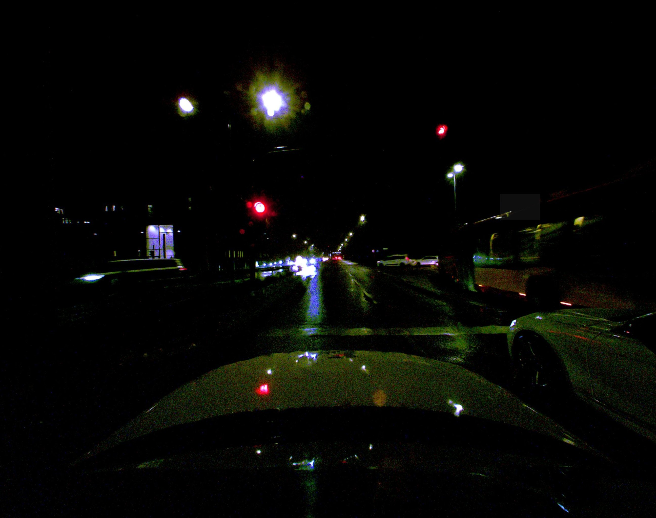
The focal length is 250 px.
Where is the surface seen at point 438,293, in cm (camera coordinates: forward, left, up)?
(1020, -441, -146)

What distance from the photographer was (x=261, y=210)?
28.9 ft

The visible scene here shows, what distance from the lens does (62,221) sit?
3.04 metres

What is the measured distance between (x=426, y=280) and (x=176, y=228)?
43.4m

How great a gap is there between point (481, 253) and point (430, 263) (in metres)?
27.2

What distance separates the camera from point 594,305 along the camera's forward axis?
293 cm

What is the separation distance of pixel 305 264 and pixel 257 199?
41.5 m

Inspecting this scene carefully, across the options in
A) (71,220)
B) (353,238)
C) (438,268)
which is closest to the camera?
(71,220)

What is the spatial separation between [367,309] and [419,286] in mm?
6106

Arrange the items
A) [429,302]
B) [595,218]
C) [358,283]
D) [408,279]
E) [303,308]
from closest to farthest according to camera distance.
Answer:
[595,218] → [303,308] → [429,302] → [358,283] → [408,279]

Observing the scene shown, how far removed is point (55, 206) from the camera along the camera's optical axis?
112 inches

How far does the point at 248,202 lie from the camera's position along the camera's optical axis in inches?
350

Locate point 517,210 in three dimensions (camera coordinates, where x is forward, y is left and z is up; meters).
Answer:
(6.88, -5.17, 1.30)

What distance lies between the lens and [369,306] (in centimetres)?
766

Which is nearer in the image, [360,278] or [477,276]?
[477,276]

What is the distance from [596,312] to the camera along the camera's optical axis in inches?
96.9

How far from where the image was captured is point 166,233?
93.9 feet

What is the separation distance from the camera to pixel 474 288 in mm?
9420

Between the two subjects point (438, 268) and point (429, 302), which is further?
point (438, 268)

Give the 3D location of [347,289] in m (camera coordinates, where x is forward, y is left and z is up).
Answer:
(12.10, -0.73, -1.55)

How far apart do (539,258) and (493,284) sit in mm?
2194

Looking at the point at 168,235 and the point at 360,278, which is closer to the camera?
the point at 360,278

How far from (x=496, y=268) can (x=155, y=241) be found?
32.6 metres
